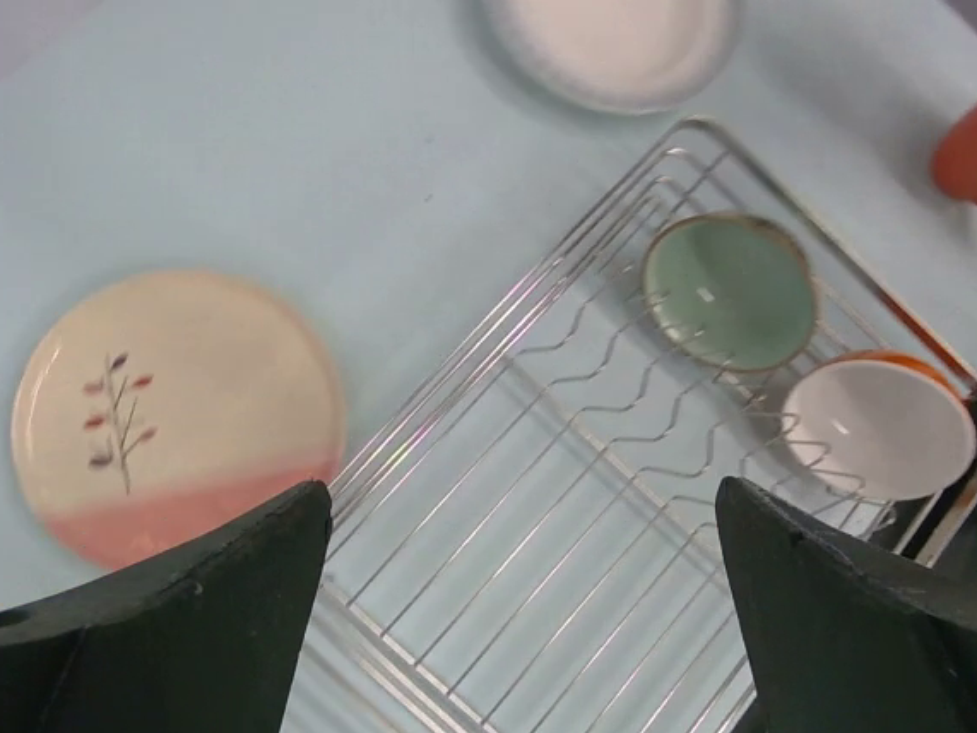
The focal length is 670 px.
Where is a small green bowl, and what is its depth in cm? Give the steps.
Position in the image: (726, 281)
Edges: (644, 292), (815, 292)
Apparent span = 815 - 644 = 171 px
Real span ≈ 11.8 cm
Distance = focal length * real span / apparent span = 670 * 11.8 / 171 = 46.2 cm
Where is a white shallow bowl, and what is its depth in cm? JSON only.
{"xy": [883, 432], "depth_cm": 45.8}
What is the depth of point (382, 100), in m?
0.506
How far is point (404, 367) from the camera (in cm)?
48.5
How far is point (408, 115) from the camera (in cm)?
50.8
